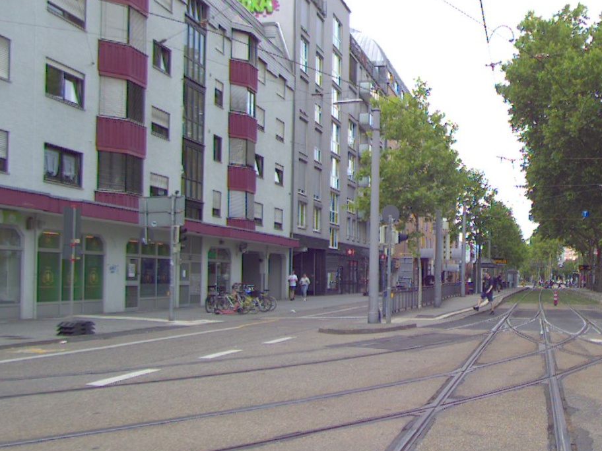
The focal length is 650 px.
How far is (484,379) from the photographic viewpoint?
8.69 meters

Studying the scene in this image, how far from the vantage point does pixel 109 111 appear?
26816 millimetres

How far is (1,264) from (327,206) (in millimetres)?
33099

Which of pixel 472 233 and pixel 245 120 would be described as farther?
pixel 472 233

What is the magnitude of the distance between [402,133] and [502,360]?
1797 cm

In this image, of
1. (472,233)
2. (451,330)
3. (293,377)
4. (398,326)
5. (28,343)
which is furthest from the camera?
(472,233)

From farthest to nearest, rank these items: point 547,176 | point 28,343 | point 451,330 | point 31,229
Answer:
1. point 547,176
2. point 31,229
3. point 451,330
4. point 28,343

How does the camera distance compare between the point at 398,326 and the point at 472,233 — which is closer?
the point at 398,326

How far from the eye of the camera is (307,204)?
160ft

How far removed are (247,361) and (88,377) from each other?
243 cm

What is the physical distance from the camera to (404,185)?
2741 centimetres

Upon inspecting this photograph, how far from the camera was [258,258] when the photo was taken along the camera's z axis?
1622 inches

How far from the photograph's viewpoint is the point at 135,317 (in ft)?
70.5

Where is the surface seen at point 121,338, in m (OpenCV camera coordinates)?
(-3.83, 2.42, 15.19)

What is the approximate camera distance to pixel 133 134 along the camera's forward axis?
27.6m

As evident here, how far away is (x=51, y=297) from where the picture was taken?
24538mm

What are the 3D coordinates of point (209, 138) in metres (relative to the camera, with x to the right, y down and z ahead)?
(-4.45, -4.26, 35.11)

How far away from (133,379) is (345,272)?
1991 inches

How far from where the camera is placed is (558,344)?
42.8 ft

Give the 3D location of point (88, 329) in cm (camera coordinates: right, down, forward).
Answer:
(-522, 255, 1761)

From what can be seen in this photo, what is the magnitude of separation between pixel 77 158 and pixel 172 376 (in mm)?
18184

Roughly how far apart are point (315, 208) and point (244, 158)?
14.9m

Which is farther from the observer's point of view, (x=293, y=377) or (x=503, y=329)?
(x=503, y=329)
